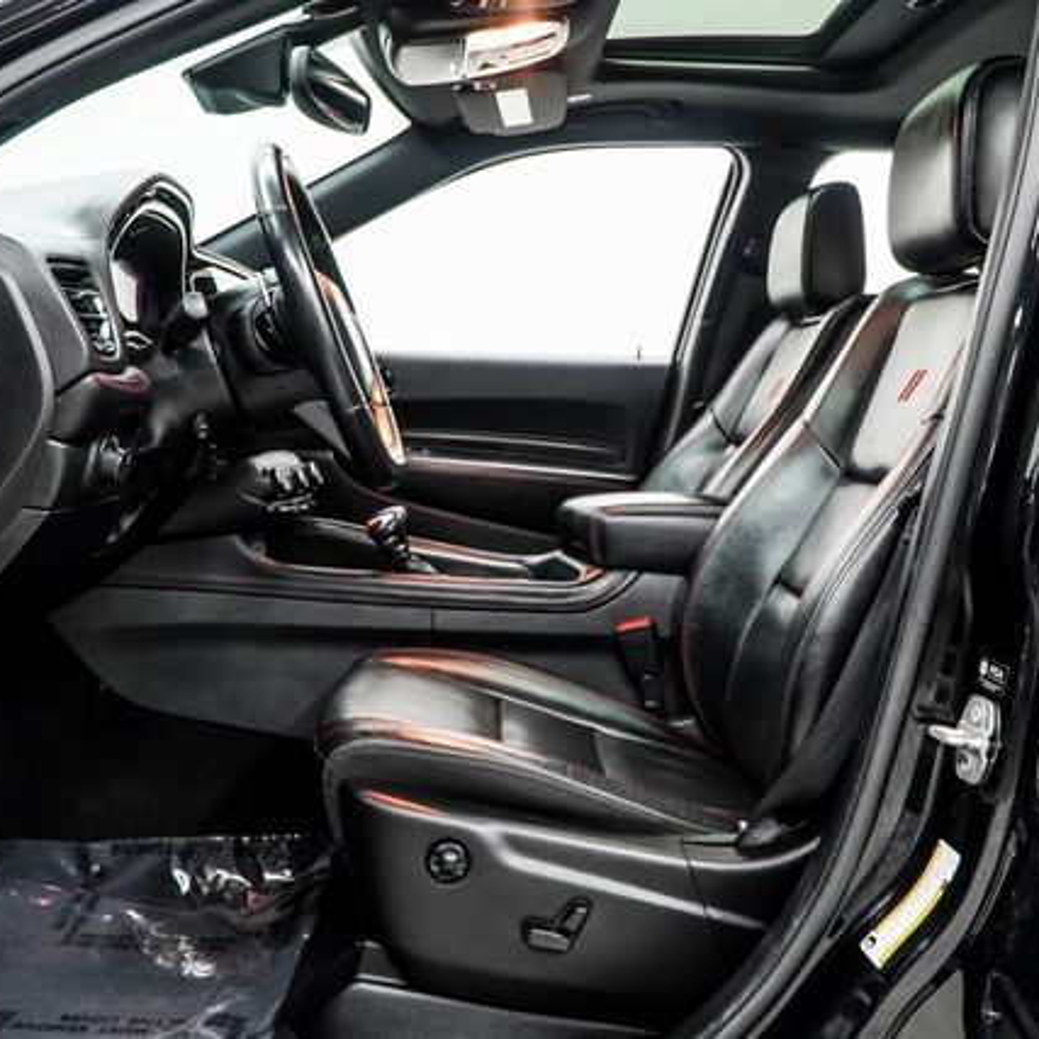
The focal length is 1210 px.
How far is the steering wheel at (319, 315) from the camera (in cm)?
130.2
